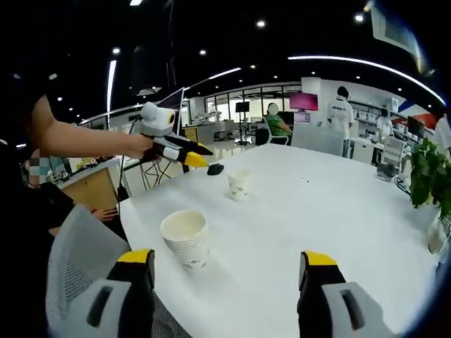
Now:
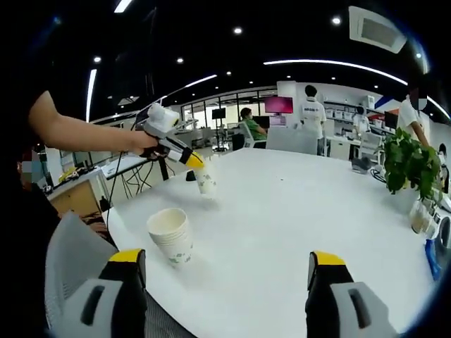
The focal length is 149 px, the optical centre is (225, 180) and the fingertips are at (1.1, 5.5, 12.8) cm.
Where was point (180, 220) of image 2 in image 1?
[198, 226]
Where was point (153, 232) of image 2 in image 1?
[167, 237]
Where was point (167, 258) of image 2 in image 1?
[181, 263]
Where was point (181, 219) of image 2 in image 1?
[199, 224]
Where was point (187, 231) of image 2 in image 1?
[204, 237]
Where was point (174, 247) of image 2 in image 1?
[189, 254]
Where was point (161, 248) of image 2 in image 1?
[175, 253]
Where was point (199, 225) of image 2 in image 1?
[218, 227]
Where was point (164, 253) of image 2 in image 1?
[178, 258]
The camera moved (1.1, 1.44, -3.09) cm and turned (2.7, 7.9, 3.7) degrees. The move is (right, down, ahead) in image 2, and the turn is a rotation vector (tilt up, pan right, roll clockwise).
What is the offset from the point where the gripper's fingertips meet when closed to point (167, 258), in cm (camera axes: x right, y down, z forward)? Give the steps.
In image 1: (181, 263)
Lens distortion: significant, but it mostly cancels in the depth
Corrected for the turn = (181, 263) rotated by (-2.7, -7.9, -3.7) degrees = (162, 281)
Parallax in y = 281 − 258 = 23 px
Pixels from centre = 281 − 180 = 101 px
Depth = (focal length × move down − pixels from centre × move ahead) / parallax = (149 × 1.44 − 101 × (-3.09)) / 23 = (214.56 − (-312.09)) / 23 = 526.65 / 23 = 22.9 cm
Right of the camera ≈ -10.6 cm
Down from the camera ≈ 14.2 cm
Offset = (right, down, depth) − fingertips = (-10.6, 14.2, 22.9) − (1.1, 5.5, 12.8) = (-11.7, 8.7, 10.1) cm
Would closing now pinch that exact spot? no
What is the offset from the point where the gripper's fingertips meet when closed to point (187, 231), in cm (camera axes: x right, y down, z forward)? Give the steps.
In image 1: (204, 237)
Lens distortion: small
Corrected for the turn = (204, 237) rotated by (-2.7, -7.9, -3.7) degrees = (186, 249)
Parallax in y = 249 − 231 = 18 px
Pixels from centre = 249 − 180 = 69 px
Depth = (focal length × move down − pixels from centre × move ahead) / parallax = (149 × 1.44 − 69 × (-3.09)) / 18 = (214.56 − (-213.21)) / 18 = 427.77 / 18 = 23.8 cm
Right of the camera ≈ -6.6 cm
Down from the camera ≈ 8.8 cm
Offset = (right, down, depth) − fingertips = (-6.6, 8.8, 23.8) − (1.1, 5.5, 12.8) = (-7.7, 3.3, 11.0) cm
Would closing now pinch that exact spot? no
